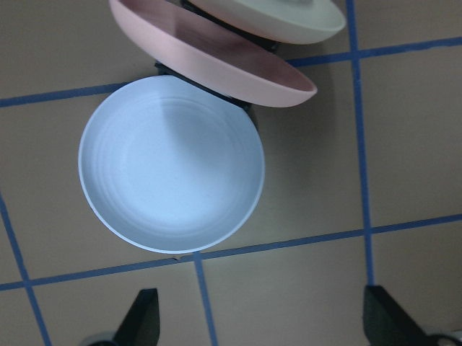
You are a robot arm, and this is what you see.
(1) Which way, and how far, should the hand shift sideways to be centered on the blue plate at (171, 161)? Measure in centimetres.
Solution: left 9.2cm
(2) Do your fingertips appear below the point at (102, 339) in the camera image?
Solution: no
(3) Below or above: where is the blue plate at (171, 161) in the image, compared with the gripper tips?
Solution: above
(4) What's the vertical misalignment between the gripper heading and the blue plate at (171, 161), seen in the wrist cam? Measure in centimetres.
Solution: up 4.3cm
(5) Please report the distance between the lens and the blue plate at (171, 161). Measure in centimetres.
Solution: about 42.2cm
